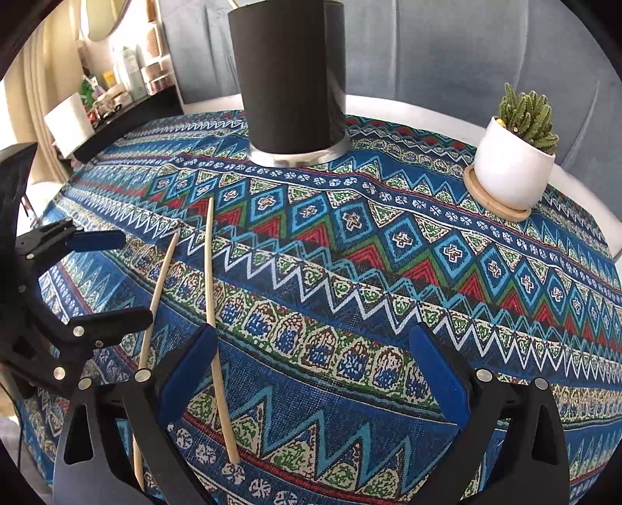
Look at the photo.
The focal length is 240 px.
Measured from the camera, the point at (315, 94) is 168 mm away.
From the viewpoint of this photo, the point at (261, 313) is 129 mm away.
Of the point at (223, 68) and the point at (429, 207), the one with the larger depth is the point at (223, 68).
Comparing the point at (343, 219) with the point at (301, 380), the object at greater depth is the point at (343, 219).
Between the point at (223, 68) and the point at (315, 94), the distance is 422 mm.
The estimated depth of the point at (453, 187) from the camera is 190 mm.
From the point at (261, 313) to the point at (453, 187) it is 199 mm.
